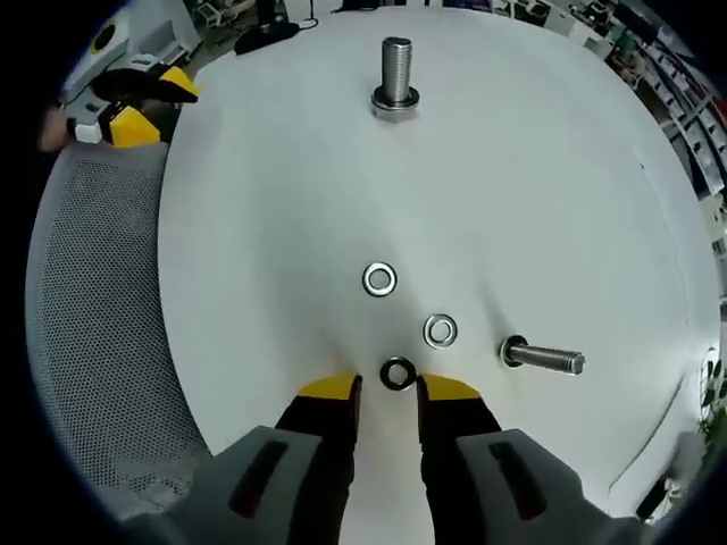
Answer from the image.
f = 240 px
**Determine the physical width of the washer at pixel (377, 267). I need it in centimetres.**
approx. 1.9 cm

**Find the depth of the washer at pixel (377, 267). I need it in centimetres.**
approx. 13.7 cm

